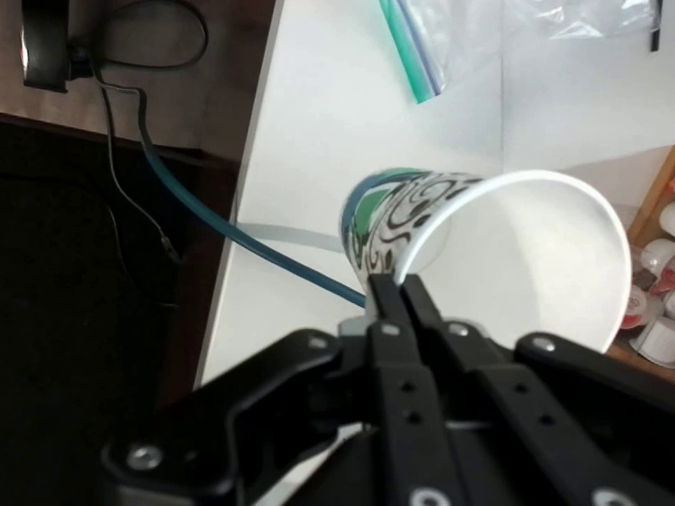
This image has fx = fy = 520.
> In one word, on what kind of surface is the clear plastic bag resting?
Table
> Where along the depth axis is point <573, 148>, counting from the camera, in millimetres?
Roughly 380 mm
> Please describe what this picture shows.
A black robotic gripper holds a patterned paper cup above a white surface, with a blue cable, a clear plastic bag and some small containers nearby.
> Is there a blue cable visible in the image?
Yes, a blue cable is visible.
